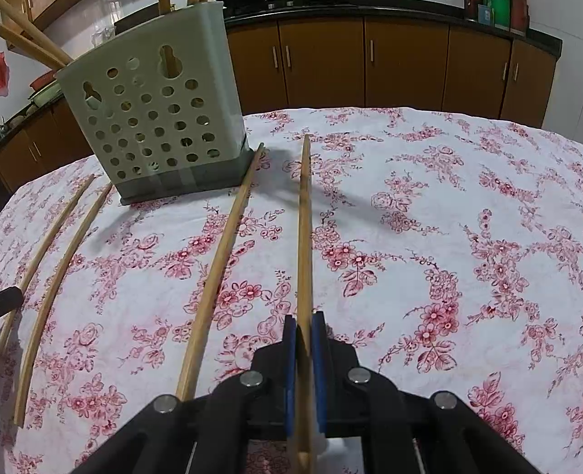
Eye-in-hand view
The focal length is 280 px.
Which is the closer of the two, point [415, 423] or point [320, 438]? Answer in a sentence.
Point [415, 423] is nearer the lens.
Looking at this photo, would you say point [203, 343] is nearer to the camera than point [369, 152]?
yep
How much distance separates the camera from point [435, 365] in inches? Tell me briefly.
Around 4.2 inches.
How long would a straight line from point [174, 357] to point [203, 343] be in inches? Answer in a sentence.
I'd say 0.7 inches.
